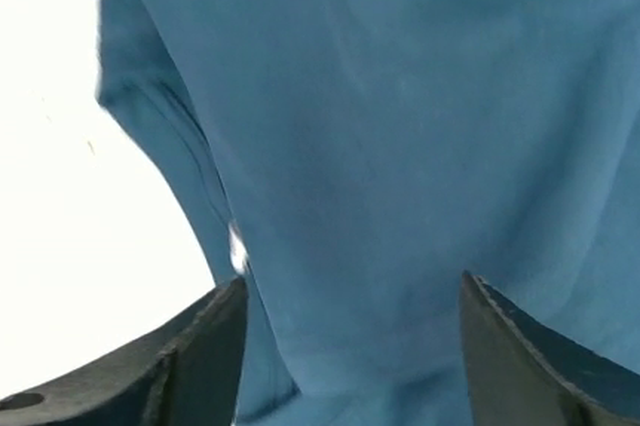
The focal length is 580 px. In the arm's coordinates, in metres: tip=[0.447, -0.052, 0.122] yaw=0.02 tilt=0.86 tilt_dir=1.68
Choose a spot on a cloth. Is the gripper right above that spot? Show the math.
Cloth: at (532, 74)
Going straight down, the gripper lands at: (380, 254)
Offset right in the picture ≈ 0.065 m
Offset up in the picture ≈ 0.076 m
Picture right, in the arm's axes = (cos(yaw), sin(yaw)) = (cos(0.02), sin(0.02)) = (1.000, 0.020)
Picture up, in the arm's axes = (-sin(yaw), cos(yaw)) = (-0.020, 1.000)
Move = offset right × picture right + offset up × picture up = 0.065 × (1.000, 0.020) + 0.076 × (-0.020, 1.000) = (0.063, 0.077) m
New position = tip + move = (0.447, -0.052) + (0.063, 0.077) = (0.510, 0.025) m
Distance to move = √(0.063² + 0.077²) = 0.099 m
Lined up (within 0.02 m)? 0.099 ≥ 0.02, so no
